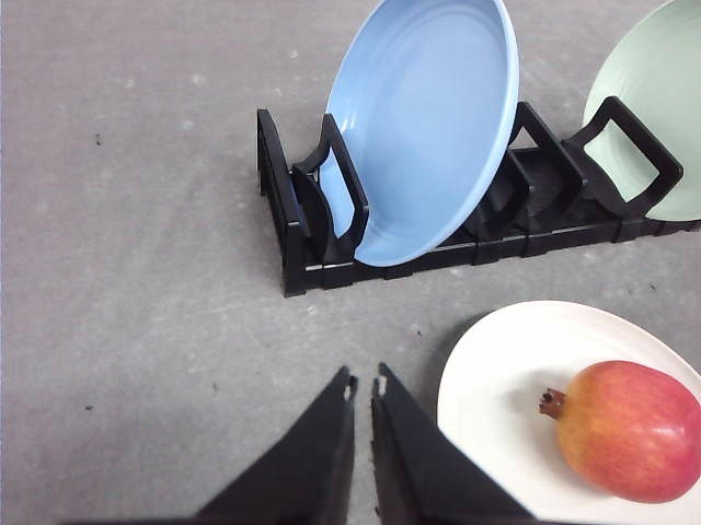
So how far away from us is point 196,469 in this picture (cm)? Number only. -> 28.8
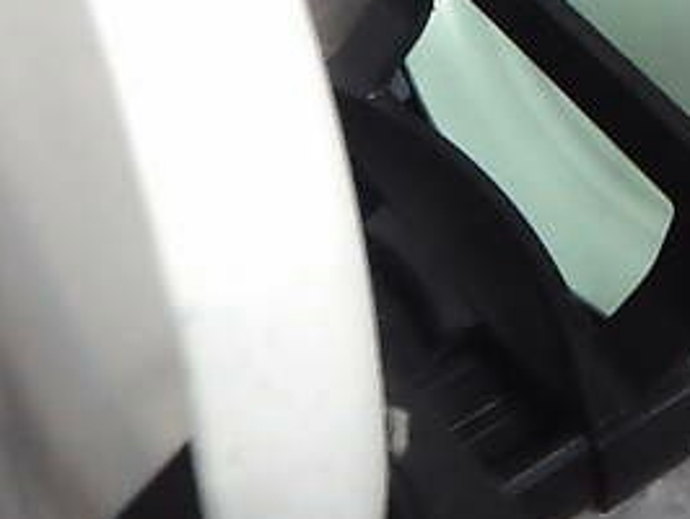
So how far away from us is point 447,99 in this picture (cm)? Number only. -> 27.2
